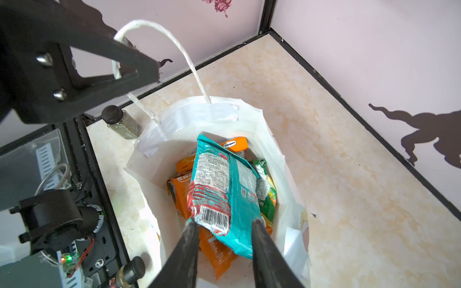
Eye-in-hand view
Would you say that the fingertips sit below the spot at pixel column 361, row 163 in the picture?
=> Yes.
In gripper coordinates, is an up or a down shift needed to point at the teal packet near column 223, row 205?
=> Down.
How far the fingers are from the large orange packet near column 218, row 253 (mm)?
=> 136 millimeters.
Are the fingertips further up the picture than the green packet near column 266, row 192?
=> No.
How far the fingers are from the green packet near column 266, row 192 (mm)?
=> 210 millimeters.
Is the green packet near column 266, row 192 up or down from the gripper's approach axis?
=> Down.
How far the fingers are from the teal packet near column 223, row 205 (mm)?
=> 104 millimeters.
